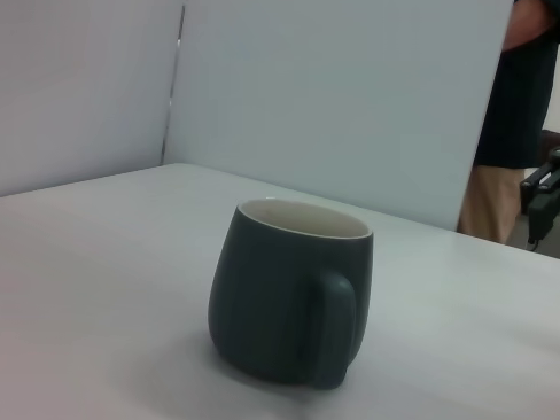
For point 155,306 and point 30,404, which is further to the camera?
point 155,306

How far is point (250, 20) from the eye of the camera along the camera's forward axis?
33.47 inches

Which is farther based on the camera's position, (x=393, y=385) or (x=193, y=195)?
(x=193, y=195)

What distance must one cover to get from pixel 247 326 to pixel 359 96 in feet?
1.63

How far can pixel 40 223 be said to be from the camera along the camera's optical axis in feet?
1.93

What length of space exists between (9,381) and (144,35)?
53.7 cm

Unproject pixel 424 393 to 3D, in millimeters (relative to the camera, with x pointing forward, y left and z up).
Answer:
(411, -84, -107)

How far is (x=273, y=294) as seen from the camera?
1.237 ft

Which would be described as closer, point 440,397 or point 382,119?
point 440,397

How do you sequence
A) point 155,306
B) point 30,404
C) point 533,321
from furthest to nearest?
point 533,321, point 155,306, point 30,404

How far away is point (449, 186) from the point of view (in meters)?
0.82

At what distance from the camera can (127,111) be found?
2.664ft

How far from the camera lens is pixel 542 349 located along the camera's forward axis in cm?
51.1

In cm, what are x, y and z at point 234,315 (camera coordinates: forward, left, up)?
(39.0, 2.5, -5.8)

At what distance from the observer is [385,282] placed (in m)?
0.59

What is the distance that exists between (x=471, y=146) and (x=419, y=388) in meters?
0.44

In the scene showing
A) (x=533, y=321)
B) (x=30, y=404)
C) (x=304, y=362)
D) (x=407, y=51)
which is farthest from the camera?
(x=407, y=51)

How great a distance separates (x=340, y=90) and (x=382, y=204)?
14.8cm

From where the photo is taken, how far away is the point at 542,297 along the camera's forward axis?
2.078 ft

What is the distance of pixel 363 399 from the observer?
0.39 m

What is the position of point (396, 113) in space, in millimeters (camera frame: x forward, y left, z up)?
(818, -137, 114)

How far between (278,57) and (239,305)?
0.52 meters

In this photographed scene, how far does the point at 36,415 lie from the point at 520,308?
1.354 ft
